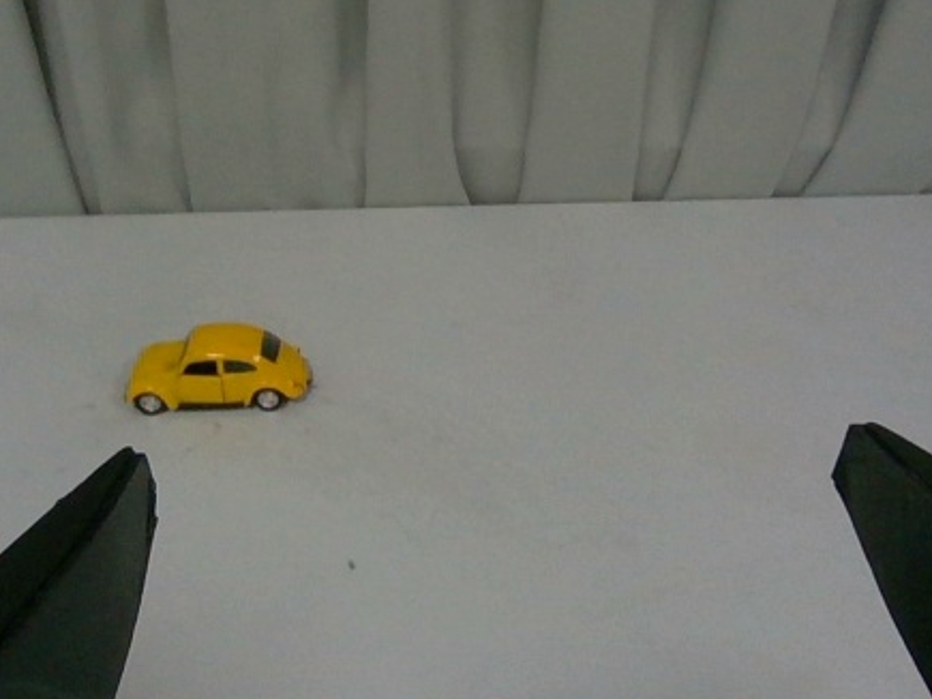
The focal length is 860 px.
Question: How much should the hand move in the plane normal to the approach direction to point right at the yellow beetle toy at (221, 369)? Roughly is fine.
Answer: 4 inches left, then 9 inches down

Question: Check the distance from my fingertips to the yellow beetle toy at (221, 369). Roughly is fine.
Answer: 15 inches

